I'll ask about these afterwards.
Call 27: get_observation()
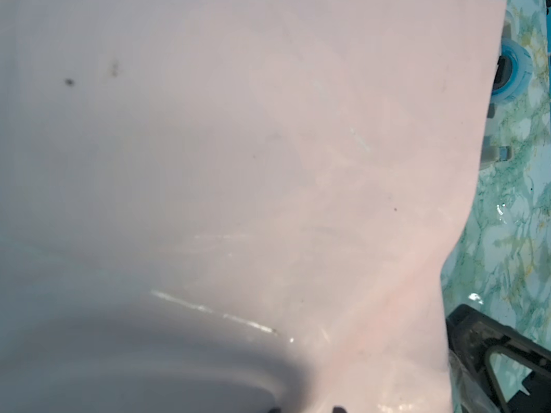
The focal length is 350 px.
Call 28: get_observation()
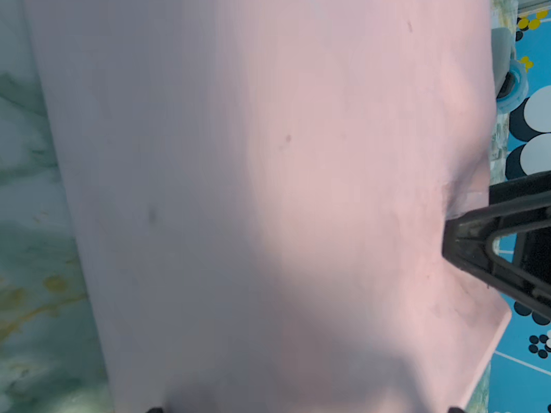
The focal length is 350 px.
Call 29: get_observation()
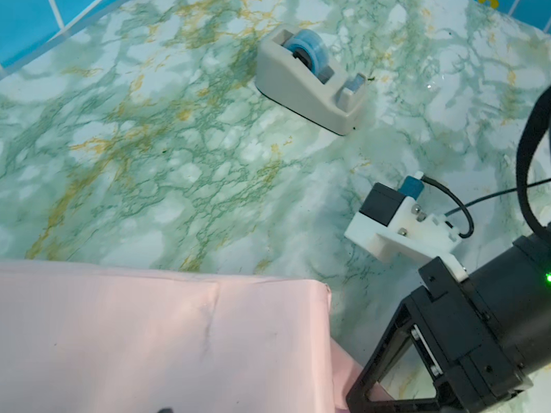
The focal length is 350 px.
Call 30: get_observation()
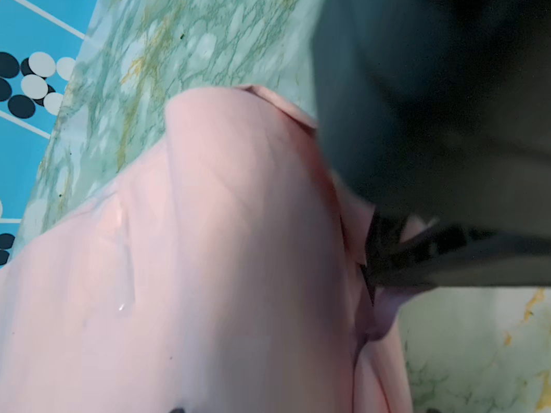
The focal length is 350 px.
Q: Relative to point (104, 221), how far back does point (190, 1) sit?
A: 12 centimeters.
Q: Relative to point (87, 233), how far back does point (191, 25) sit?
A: 10 centimeters.
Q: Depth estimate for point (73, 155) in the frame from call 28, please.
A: 10 centimeters.
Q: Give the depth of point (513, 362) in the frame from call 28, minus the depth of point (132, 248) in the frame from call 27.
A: 49 centimeters.
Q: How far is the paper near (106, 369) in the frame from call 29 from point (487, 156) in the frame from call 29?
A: 37 centimeters.
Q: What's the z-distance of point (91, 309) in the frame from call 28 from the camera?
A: 11 centimeters.
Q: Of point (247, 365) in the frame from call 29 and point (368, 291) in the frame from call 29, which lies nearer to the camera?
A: Point (247, 365) in the frame from call 29.
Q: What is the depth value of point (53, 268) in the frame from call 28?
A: 10 centimeters.
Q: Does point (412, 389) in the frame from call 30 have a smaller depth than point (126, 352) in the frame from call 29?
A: Yes.
